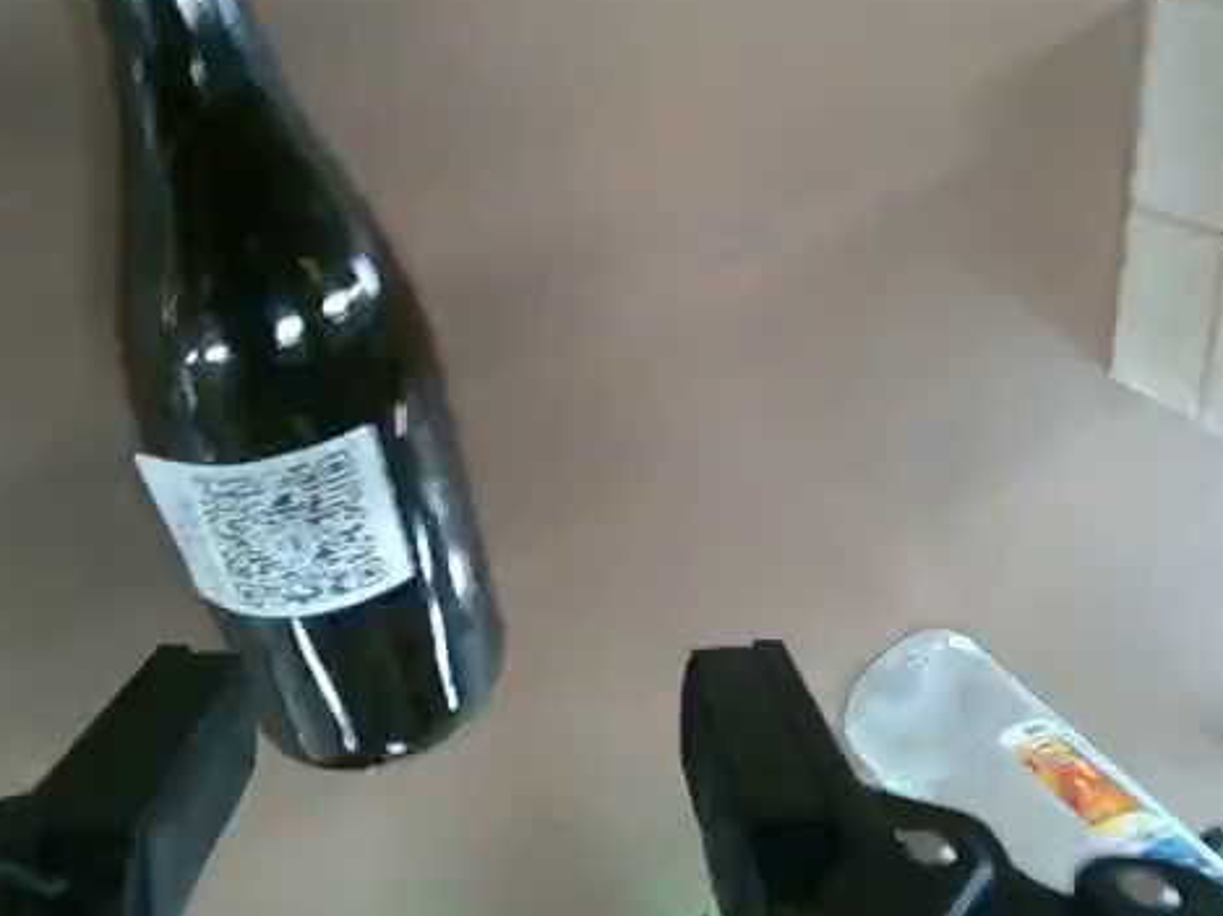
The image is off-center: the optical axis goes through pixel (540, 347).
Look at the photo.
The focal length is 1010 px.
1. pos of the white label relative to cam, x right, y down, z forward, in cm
(-6.4, 4.8, 26.0)
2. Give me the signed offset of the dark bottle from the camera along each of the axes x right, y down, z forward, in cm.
(-5.9, 3.0, 25.4)
